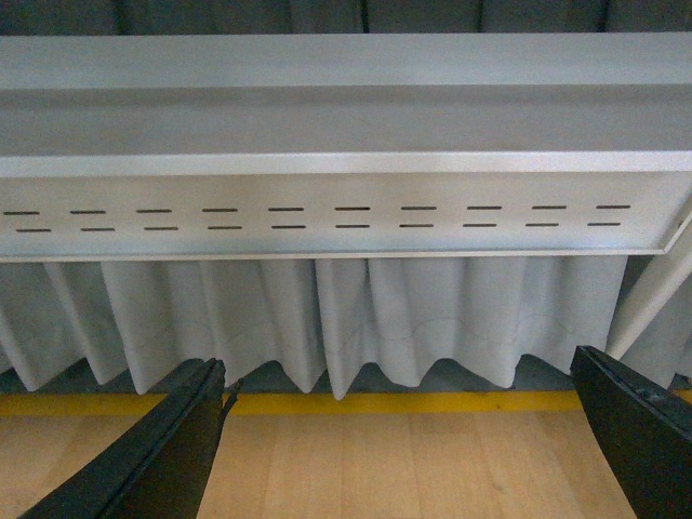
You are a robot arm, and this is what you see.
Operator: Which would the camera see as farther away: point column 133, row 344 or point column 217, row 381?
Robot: Point column 133, row 344 sits farther back.
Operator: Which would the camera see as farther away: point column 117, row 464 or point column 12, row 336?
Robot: Point column 12, row 336 sits farther back.
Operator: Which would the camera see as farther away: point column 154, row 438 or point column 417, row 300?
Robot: Point column 417, row 300 sits farther back.
